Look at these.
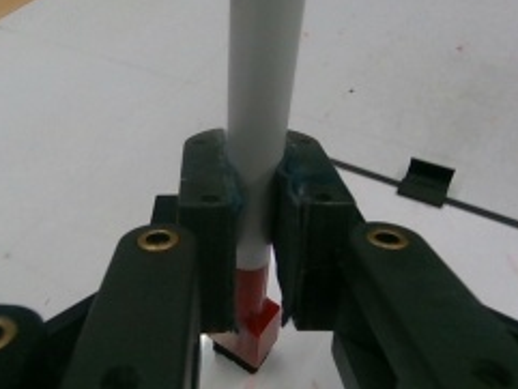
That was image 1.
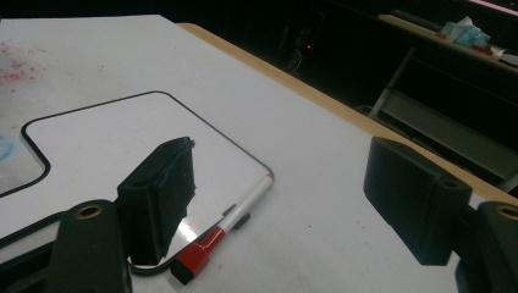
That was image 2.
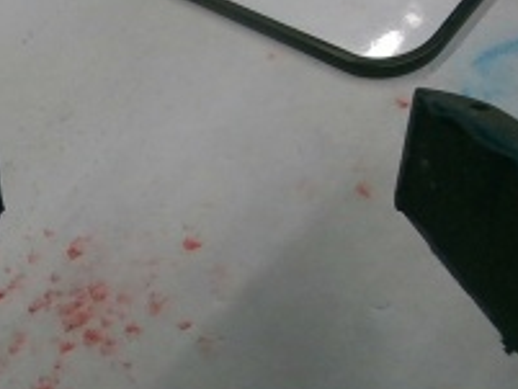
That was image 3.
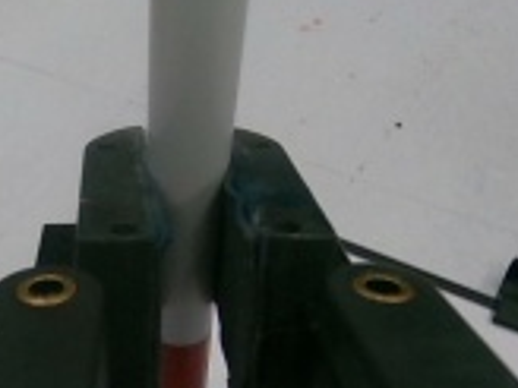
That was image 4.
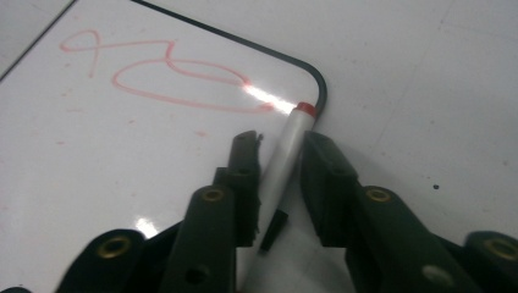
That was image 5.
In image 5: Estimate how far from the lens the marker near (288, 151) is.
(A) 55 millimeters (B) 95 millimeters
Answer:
B
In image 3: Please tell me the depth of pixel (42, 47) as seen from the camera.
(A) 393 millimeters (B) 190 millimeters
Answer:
B
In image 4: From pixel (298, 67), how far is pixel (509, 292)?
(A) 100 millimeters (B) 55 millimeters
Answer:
A
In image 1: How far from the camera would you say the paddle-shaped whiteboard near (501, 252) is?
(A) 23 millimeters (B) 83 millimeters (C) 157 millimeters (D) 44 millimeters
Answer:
C
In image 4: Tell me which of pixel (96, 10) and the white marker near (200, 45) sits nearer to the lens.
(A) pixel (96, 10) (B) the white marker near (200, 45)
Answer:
B
